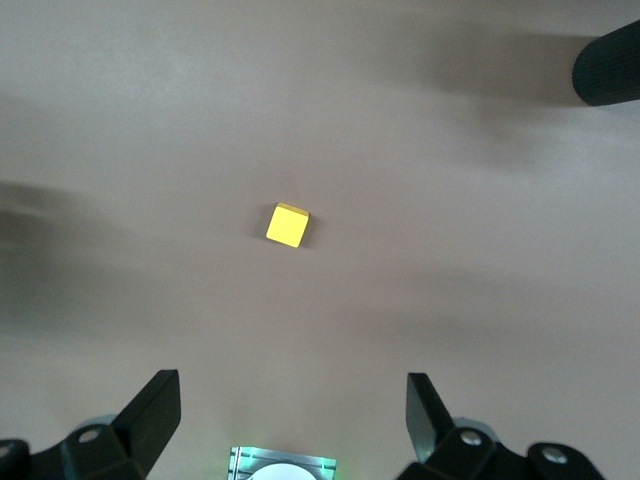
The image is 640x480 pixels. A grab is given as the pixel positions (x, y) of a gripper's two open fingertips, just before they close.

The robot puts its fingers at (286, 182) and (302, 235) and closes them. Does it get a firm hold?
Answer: No

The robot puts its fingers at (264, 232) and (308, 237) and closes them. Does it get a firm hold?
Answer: Yes

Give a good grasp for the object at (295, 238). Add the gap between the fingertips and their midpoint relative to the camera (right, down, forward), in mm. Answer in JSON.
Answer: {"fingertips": [[267, 215], [310, 230]], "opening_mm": 70, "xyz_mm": [-51, -28, 595]}

